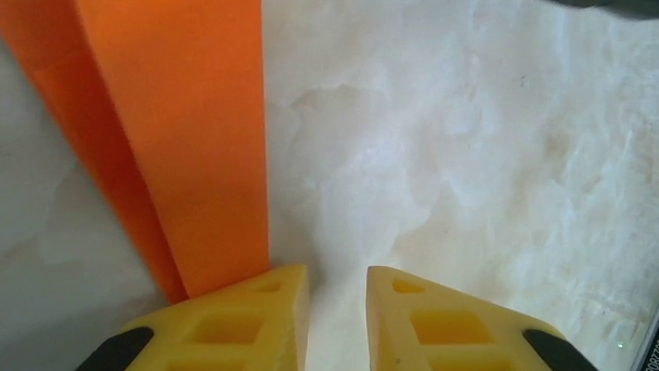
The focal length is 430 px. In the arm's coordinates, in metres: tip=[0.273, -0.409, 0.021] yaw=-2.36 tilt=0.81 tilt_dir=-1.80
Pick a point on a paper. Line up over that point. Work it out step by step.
Paper: pixel (167, 61)
Where the gripper would land: (315, 274)
Error right in the image: about -0.035 m
Error up in the image: about 0.047 m
Image right, in the arm's axes = (cos(yaw), sin(yaw)) = (cos(-2.36), sin(-2.36)) = (-0.710, -0.704)
Image up, in the arm's axes = (-sin(yaw), cos(yaw)) = (0.704, -0.710)
Move = error right * image right + error up * image up = -0.035 * (-0.710, -0.704) + 0.047 * (0.704, -0.710) = (0.058, -0.009) m
Goal = tip + move = (0.273, -0.409) + (0.058, -0.009) = (0.331, -0.418) m
Length of the move = sqrt(0.058^2 + (-0.009)^2) = 0.059 m
Lined up before the move (within 0.02 m)? 0.059 >= 0.02, so no
